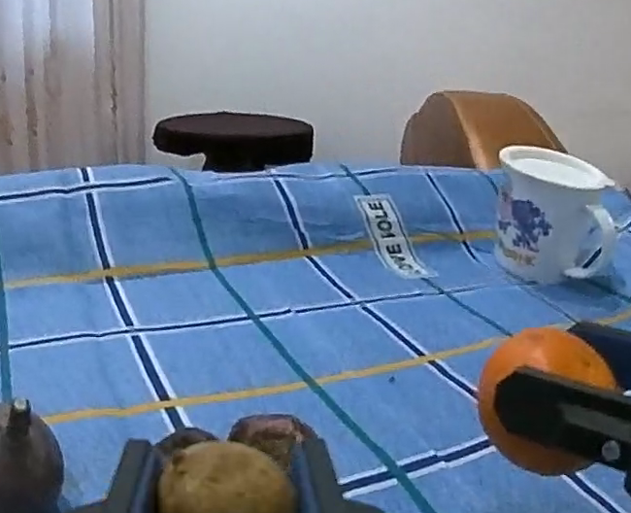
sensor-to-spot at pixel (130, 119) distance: 2.4 m.
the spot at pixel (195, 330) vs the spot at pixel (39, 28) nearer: The spot at pixel (195, 330).
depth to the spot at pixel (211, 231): 0.4 m.
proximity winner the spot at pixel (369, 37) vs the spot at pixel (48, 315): The spot at pixel (48, 315).
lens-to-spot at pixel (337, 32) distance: 2.5 m.
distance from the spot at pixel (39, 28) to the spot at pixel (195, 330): 1.7 m.
